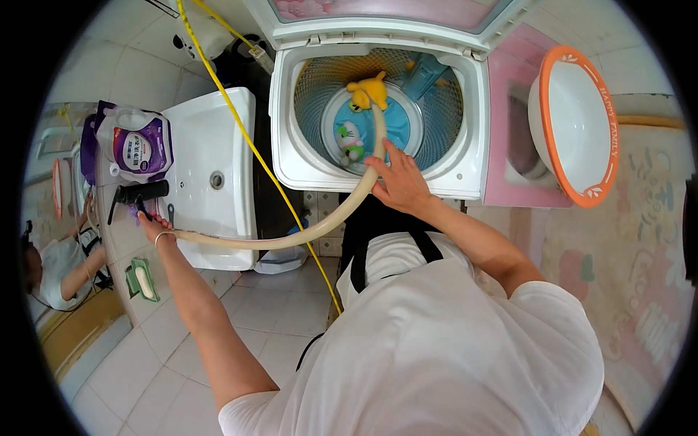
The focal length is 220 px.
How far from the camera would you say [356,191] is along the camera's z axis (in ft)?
1.321

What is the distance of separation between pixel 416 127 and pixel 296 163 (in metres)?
0.651

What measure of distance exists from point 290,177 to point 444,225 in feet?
1.022

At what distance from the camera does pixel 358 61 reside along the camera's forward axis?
596mm

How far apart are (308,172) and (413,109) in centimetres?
65.4

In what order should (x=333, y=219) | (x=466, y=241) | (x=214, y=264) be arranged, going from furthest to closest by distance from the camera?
(x=214, y=264), (x=333, y=219), (x=466, y=241)

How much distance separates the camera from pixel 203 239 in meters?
0.464

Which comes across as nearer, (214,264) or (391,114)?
(214,264)

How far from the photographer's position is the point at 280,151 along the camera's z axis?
41.3cm

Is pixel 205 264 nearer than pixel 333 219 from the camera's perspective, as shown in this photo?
No

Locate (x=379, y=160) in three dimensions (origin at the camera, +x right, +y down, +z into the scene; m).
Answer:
(0.032, -0.123, 0.386)

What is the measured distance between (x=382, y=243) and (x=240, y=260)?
1.213 feet

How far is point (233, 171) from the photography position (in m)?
0.475

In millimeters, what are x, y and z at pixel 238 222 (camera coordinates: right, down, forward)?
(-311, -18, 506)

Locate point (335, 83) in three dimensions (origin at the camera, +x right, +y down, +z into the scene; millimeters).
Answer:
(-96, -554, 710)

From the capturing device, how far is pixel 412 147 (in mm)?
902

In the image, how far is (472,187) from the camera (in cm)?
43.9

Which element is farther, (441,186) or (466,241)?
(441,186)

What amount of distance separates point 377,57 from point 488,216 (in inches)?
46.96

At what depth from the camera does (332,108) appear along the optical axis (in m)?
0.847

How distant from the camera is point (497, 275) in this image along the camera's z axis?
332 millimetres

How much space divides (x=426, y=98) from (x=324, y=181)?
555 mm

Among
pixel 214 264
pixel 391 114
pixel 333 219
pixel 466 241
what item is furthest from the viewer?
pixel 391 114
